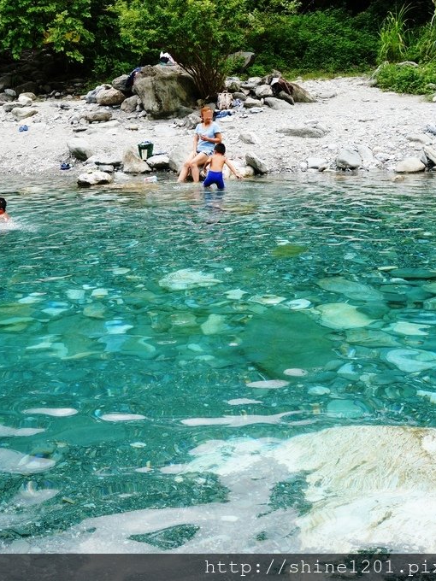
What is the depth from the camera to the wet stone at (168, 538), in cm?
241.8
